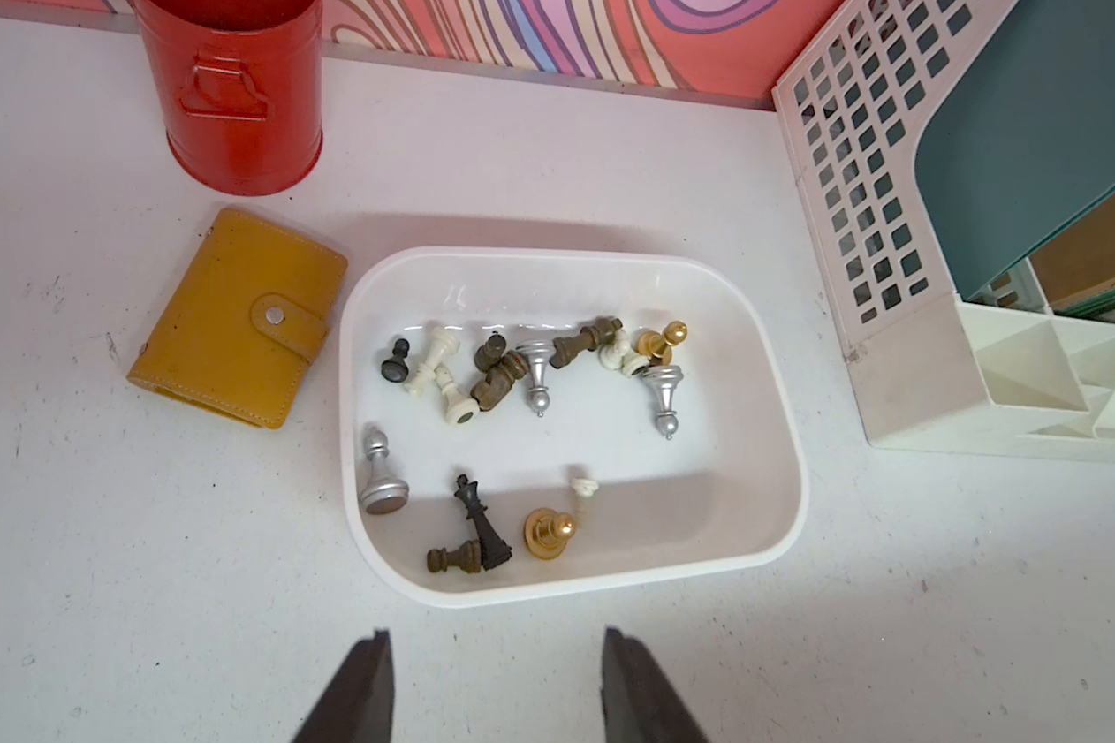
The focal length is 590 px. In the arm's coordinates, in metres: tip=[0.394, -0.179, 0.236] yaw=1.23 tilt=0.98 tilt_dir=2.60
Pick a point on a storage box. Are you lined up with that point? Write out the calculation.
Storage box: at (615, 449)
Spot straight below the gripper: (363, 668)
Error right in the picture ~ 0.141 m
Error up in the picture ~ 0.113 m
Picture right, in the arm's axes = (cos(yaw), sin(yaw)) = (cos(1.23), sin(1.23)) = (0.334, 0.942)
Picture up, in the arm's axes = (-sin(yaw), cos(yaw)) = (-0.942, 0.334)
Move = error right * picture right + error up * picture up = 0.141 * (0.334, 0.942) + 0.113 * (-0.942, 0.334) = (-0.059, 0.171) m
New position = tip + move = (0.394, -0.179) + (-0.059, 0.171) = (0.335, -0.008) m
Length of the move = sqrt((-0.059)**2 + 0.171**2) = 0.181 m
Lined up (within 0.02 m)? 0.181 >= 0.02, so no
